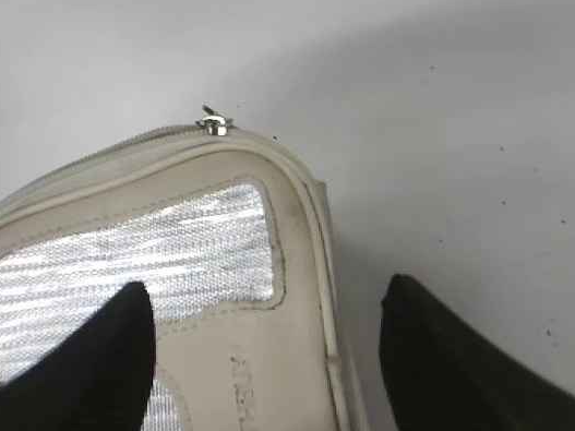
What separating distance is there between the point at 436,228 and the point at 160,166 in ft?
0.55

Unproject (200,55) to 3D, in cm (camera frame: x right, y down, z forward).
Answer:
(-5.5, -10.0, 33.3)

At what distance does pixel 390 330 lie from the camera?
4.47 inches

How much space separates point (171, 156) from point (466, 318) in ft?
0.60

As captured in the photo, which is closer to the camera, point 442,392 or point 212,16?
point 442,392

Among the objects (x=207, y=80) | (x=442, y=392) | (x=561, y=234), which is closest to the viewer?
(x=442, y=392)

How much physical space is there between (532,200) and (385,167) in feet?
0.25

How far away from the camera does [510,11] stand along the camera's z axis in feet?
0.98

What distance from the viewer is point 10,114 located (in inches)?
13.89

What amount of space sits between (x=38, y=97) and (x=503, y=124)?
28.7 cm

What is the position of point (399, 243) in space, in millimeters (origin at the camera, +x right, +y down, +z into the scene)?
(61, 15, 293)

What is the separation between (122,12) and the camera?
1.140ft

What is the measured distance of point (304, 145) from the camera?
31.2 cm

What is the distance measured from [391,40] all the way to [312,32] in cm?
4.7

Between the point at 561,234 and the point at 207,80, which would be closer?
the point at 561,234

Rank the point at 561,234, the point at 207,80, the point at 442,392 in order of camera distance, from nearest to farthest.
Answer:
the point at 442,392 < the point at 561,234 < the point at 207,80

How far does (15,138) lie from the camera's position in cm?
34.9

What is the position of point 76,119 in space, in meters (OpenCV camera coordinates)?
(-0.136, -0.062, 0.343)

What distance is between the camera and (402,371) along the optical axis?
0.11 m

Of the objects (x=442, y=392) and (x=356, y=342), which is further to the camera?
(x=356, y=342)

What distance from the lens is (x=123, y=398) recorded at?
0.10 metres

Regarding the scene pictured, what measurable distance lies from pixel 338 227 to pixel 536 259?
10.1cm

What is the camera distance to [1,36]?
14.29 inches
